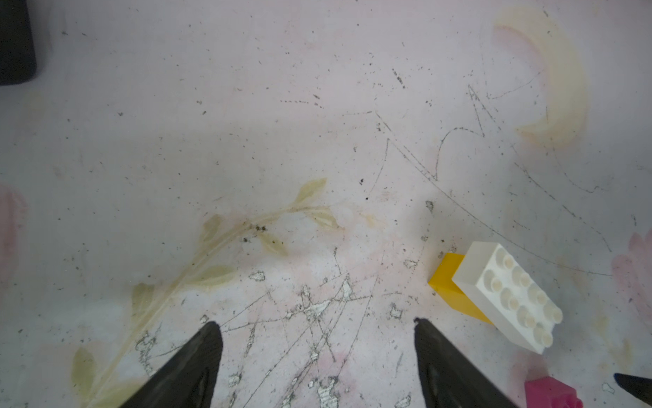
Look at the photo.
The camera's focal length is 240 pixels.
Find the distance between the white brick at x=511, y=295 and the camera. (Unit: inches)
5.9 inches.
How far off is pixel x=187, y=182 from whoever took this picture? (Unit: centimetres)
15.8 centimetres.
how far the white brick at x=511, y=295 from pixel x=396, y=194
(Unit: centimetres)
9.6 centimetres.
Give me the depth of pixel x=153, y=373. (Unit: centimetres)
14.2 centimetres.
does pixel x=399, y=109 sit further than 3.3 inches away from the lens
Yes.
